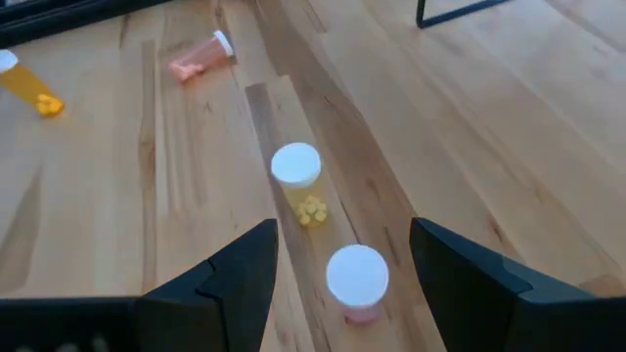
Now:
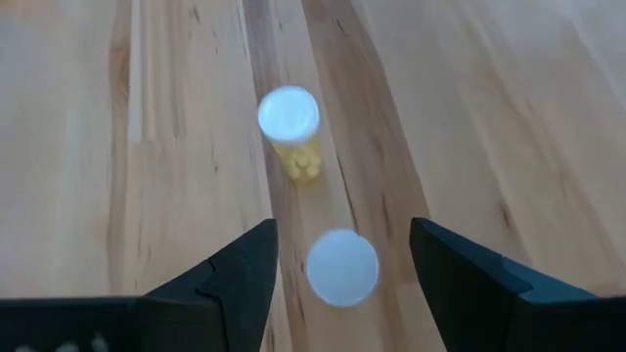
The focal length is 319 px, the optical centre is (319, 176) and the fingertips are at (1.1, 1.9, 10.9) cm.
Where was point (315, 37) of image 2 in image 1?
[308, 111]
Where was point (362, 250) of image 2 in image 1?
[371, 257]
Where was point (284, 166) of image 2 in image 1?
[295, 215]
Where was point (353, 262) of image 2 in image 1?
[365, 268]
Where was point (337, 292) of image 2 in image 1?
[355, 294]
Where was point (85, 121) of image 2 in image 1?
[119, 204]
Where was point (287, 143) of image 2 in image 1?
[296, 184]
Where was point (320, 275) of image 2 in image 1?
[338, 281]
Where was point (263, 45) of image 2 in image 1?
[266, 123]
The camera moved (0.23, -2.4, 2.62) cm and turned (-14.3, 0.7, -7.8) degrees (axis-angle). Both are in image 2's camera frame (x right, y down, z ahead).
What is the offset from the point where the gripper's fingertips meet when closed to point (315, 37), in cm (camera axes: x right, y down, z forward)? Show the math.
Match in image 1: (308, 111)
Lens distortion: small
Without the rotation = (308, 111) rotated by (14.3, -0.7, 7.8) degrees = (318, 21)
Shift in y = 21 - 37 = -16 px
Pixels from centre = 21 - 176 = -155 px
Depth = (focal length * move down - pixels from centre * move ahead) / shift = (319 * (-2.4) - (-155) * 2.62) / (-16) = (-765.6 - (-406.1)) / (-16) = -359.5 / (-16) = 22.5 cm
Right of the camera = (x - centre x) * depth / focal length = (315 - 319) * 22.5 / 319 = -0.3 cm
Down from the camera = (y - centre y) * depth / focal length = (37 - 176) * 22.5 / 319 = -9.8 cm
Offset = (right, down, depth) - fingertips = (-0.3, -9.8, 22.5) - (1.1, 1.9, 10.9) = (-1.4, -11.7, 11.6) cm
Between the fingers? no
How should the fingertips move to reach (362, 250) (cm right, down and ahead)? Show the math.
Match in image 1: (371, 257)
Lens distortion: small
Without the rotation = (371, 257) rotated by (14.3, -0.7, 7.8) degrees = (360, 182)
Shift in y = 182 - 250 = -68 px
Pixels from centre = 182 - 176 = 6 px
Depth = (focal length * move down - pixels from centre * move ahead) / shift = (319 * (-2.4) - 6 * 2.62) / (-68) = (-765.6 - 15.72) / (-68) = -781.32 / (-68) = 11.5 cm
Right of the camera = (x - centre x) * depth / focal length = (362 - 319) * 11.5 / 319 = 1.6 cm
Down from the camera = (y - centre y) * depth / focal length = (250 - 176) * 11.5 / 319 = 2.7 cm
Offset = (right, down, depth) - fingertips = (1.6, 2.7, 11.5) - (1.1, 1.9, 10.9) = (0.5, 0.8, 0.6) cm
Between the fingers? yes
